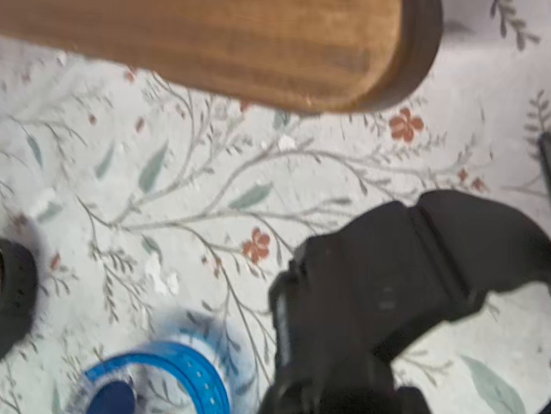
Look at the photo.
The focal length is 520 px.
Query: Estimate how far from the lens the wooden stand seen at (202, 15) is.
Result: 16.4 cm
Query: Say whether the spot at pixel (177, 330) is located less than 20 cm from the camera that shot this.
Result: no
Query: Depth to the spot at pixel (99, 218), please.
Result: 33.1 cm
Query: Has the spot at pixel (438, 374) got more than 30 cm of space between it and the camera?
Result: no
